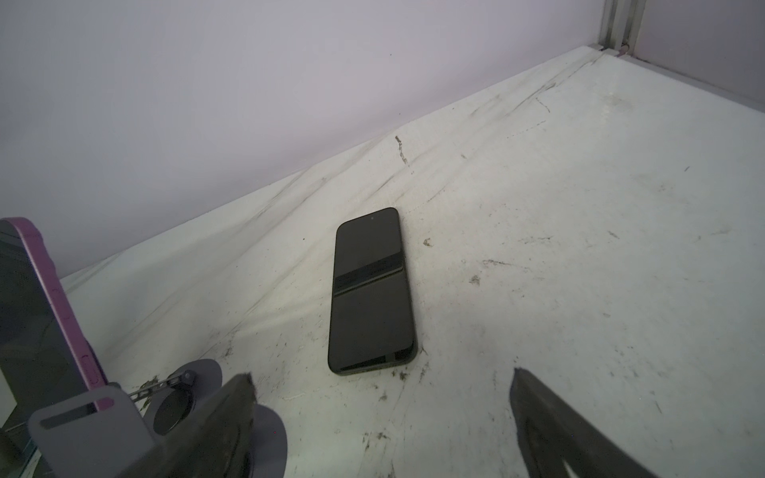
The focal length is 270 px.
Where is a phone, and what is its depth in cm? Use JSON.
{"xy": [373, 337], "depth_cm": 20.7}
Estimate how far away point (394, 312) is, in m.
0.21
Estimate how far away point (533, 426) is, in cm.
8.1
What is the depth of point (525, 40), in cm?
38.3
